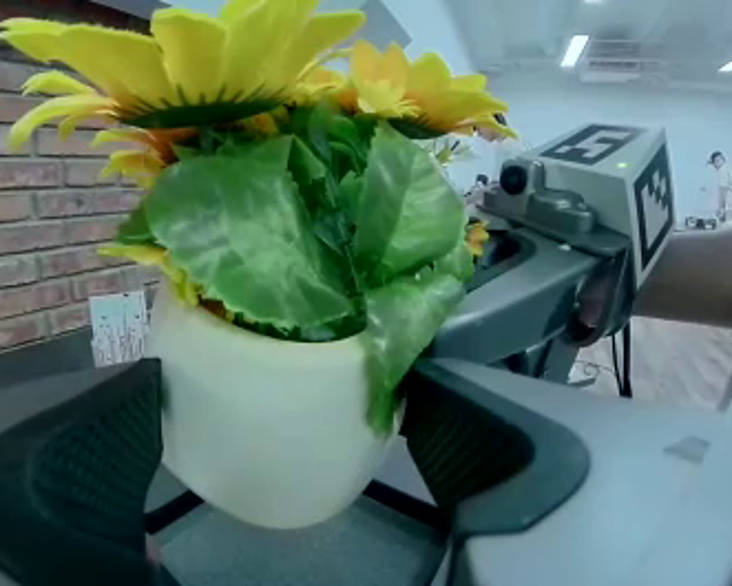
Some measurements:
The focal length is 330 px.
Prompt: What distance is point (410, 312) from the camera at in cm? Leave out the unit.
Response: 7.7

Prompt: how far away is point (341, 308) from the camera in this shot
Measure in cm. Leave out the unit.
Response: 7.1

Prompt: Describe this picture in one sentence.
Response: A robot gripper holds a white pot of yellow flowers with green leaves, with a brick-patterned wall and a bright room behind it.

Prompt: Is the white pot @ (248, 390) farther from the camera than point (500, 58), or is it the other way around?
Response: point (500, 58)

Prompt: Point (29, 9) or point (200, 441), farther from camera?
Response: point (29, 9)

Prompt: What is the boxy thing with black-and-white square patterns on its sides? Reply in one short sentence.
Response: It is a light-coloured block with printed markers on it, mounted on a piece of grey equipment.

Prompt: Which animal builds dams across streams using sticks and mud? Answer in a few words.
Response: The beaver

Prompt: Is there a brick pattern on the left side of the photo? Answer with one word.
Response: Yes

